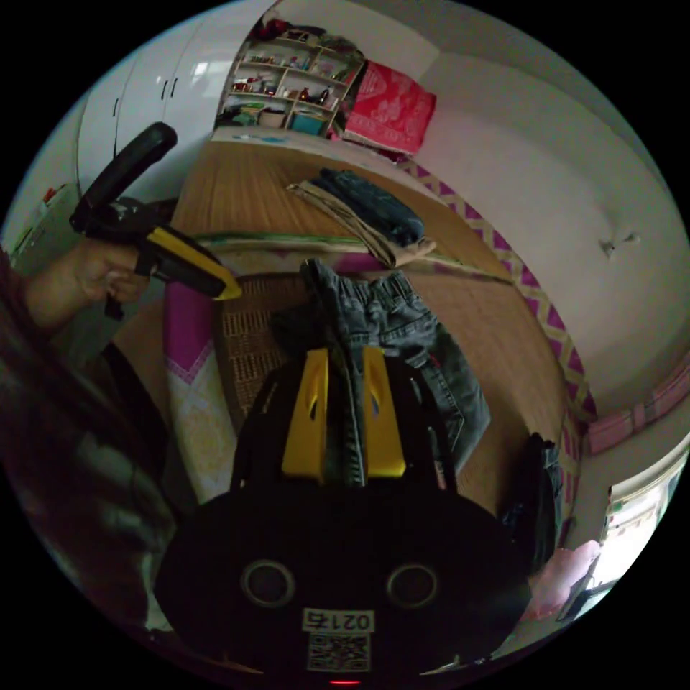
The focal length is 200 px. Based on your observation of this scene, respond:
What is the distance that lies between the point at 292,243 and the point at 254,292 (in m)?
0.200

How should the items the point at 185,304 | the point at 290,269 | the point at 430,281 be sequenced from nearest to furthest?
the point at 185,304
the point at 290,269
the point at 430,281

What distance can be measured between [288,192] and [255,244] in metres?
0.367

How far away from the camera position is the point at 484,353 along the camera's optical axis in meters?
0.618

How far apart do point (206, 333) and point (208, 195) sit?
535mm

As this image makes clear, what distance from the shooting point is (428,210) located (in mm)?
1291

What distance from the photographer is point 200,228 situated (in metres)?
0.387

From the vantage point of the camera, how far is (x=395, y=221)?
592 millimetres

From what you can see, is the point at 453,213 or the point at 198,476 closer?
the point at 198,476

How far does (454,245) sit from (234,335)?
4.409ft

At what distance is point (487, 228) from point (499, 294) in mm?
1433

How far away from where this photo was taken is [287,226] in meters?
0.502

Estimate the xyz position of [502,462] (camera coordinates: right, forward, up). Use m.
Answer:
(0.465, 0.430, -0.328)

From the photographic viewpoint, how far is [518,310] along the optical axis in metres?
1.187

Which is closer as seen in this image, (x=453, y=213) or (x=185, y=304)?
(x=185, y=304)

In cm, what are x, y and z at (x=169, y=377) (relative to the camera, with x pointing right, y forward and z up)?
(-28.8, 26.1, -4.5)

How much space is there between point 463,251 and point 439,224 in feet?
0.911

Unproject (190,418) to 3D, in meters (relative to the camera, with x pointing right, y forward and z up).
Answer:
(-0.240, 0.253, -0.107)

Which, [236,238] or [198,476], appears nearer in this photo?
[198,476]

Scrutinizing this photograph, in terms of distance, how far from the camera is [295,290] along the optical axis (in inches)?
16.19

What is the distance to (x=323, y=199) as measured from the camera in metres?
0.599

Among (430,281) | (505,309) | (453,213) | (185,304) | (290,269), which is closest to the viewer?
(185,304)

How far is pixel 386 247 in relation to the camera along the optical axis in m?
0.599
